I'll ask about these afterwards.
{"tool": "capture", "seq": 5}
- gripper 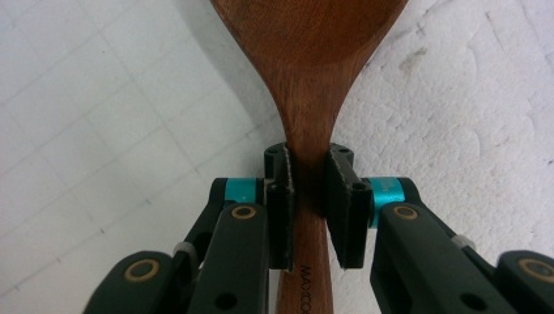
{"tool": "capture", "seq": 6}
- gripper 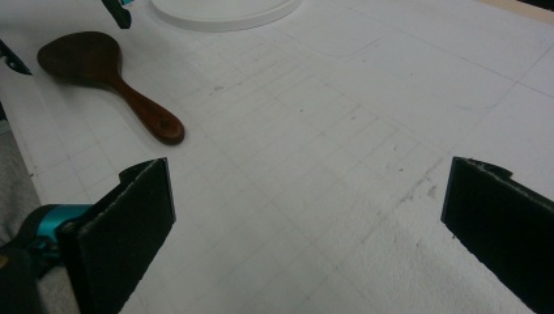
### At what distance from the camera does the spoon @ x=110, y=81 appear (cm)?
It's 25.8cm away.

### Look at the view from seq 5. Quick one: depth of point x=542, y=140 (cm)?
I'd say 10.2cm.

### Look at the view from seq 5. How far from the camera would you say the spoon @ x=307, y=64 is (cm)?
Roughly 7.8cm from the viewpoint.

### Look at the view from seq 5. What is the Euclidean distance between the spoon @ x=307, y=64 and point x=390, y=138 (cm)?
About 4.6cm.

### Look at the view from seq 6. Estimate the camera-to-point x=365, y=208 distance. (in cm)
Roughly 18.7cm from the viewpoint.

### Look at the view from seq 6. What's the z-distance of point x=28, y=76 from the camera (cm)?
Roughly 28.8cm.

